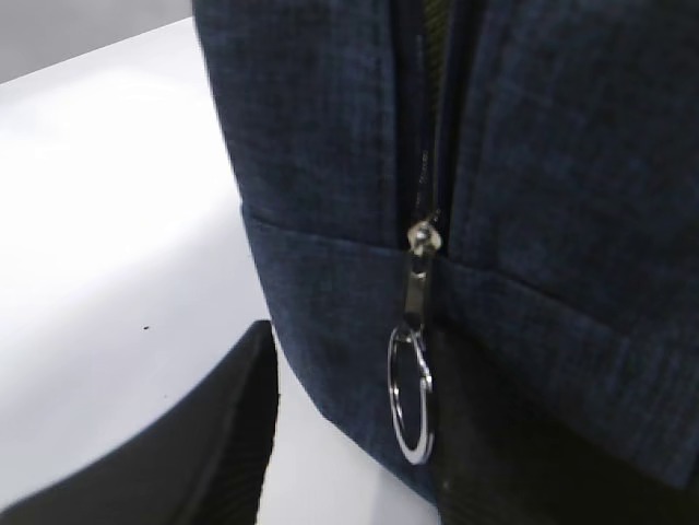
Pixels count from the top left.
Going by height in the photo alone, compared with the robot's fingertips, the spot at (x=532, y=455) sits lower.
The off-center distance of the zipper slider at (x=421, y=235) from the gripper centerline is 1.4 centimeters to the right.
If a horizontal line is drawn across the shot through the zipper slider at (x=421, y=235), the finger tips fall below it.
